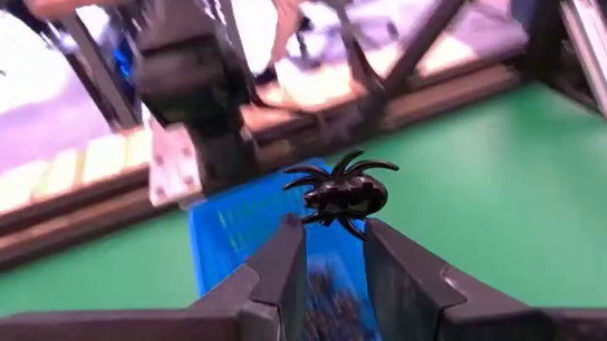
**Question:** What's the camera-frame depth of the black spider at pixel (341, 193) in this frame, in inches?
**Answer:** 4.0 in

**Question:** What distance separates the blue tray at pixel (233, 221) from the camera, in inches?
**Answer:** 10.9 in

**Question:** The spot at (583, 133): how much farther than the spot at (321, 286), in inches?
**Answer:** 2.8 in

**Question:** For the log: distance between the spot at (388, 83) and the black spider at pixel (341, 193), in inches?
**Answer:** 10.5 in

